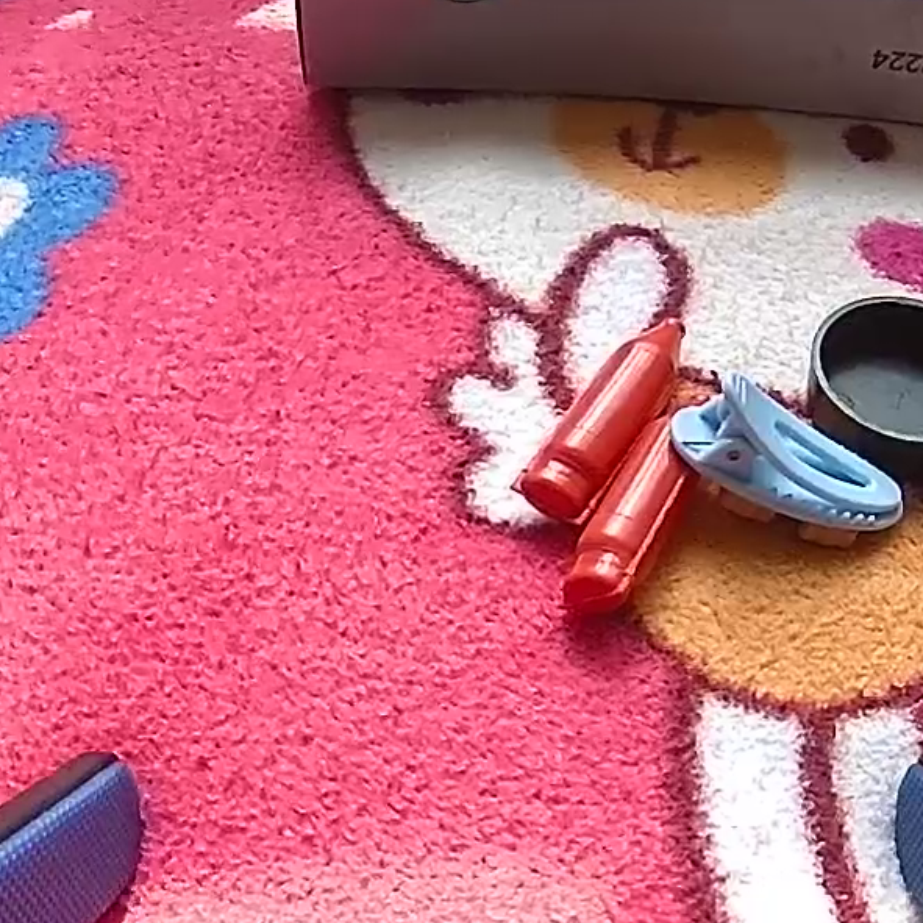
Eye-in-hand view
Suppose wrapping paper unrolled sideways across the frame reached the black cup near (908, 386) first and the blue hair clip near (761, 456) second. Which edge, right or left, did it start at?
right
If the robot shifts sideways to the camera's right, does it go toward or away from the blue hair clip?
toward
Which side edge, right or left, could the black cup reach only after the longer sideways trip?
left
